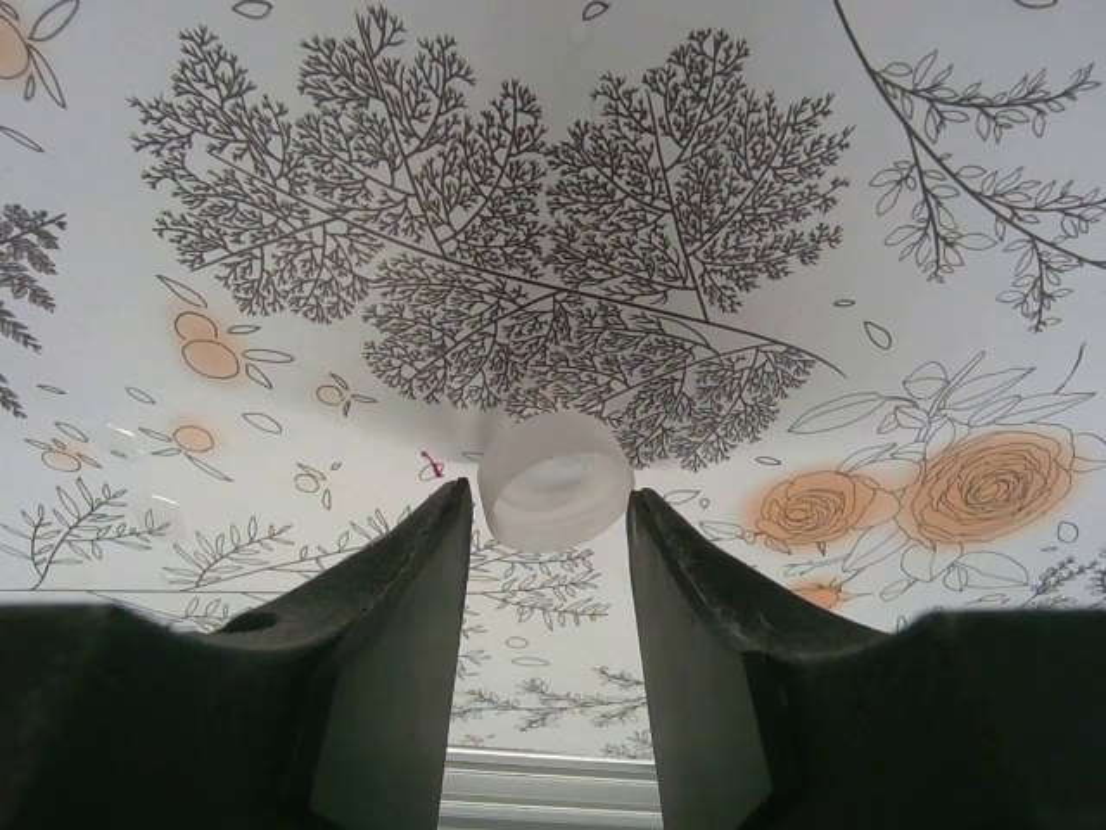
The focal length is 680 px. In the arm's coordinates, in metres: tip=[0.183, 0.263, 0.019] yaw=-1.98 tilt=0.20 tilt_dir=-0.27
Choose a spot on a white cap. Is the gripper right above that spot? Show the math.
White cap: pixel (553, 476)
Spot straight below the gripper: (548, 499)
Error right in the picture ≈ 0.000 m
Error up in the picture ≈ 0.009 m
Picture right, in the arm's axes = (cos(yaw), sin(yaw)) = (cos(-1.98), sin(-1.98)) = (-0.398, -0.917)
Picture up, in the arm's axes = (-sin(yaw), cos(yaw)) = (0.917, -0.398)
Move = error right * picture right + error up * picture up = 0.000 * (-0.398, -0.917) + 0.009 * (0.917, -0.398) = (0.008, -0.004) m
Goal = tip + move = (0.183, 0.263) + (0.008, -0.004) = (0.191, 0.259) m
Length of the move = sqrt(0.008^2 + (-0.004)^2) = 0.009 m
Lined up (within 0.02 m)? 0.009 < 0.02, so yes
